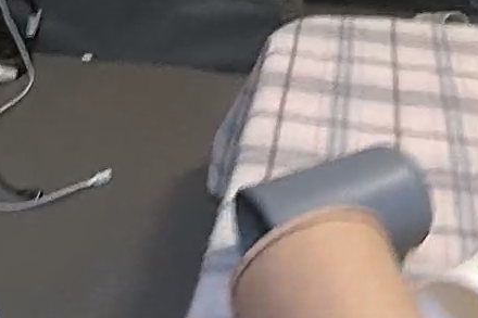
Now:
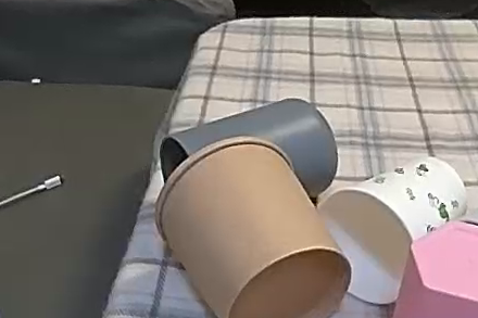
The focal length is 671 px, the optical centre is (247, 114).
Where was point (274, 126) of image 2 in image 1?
[363, 179]
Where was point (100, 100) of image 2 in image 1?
[155, 83]
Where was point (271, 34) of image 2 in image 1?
[349, 38]
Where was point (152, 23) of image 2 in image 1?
[214, 3]
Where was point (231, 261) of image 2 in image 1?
out of view
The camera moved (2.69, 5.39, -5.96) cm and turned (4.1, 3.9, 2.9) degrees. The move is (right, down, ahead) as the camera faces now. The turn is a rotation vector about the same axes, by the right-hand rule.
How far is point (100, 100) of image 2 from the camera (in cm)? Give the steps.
Match in image 1: (155, 83)
Lens distortion: small
Corrected for the turn = (155, 83) rotated by (-4.1, -3.9, -2.9) degrees = (108, 137)
Parallax in y = 137 - 100 = 37 px
Pixels from centre = 137 - 114 = 23 px
Depth = (focal length * move down - pixels from centre * move ahead) / parallax = (671 * 5.39 - 23 * (-5.96)) / 37 = (3616.69 - (-137.08)) / 37 = 3753.77 / 37 = 101.5 cm
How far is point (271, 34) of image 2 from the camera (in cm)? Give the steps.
Match in image 1: (349, 38)
Lens distortion: small
Corrected for the turn = (349, 38) rotated by (-4.1, -3.9, -2.9) degrees = (300, 83)
Parallax in y = 83 - 34 = 49 px
Pixels from centre = 83 - 114 = -31 px
Depth = (focal length * move down - pixels from centre * move ahead) / parallax = (671 * 5.39 - (-31) * (-5.96)) / 49 = (3616.69 - 184.76) / 49 = 3431.93 / 49 = 70.0 cm
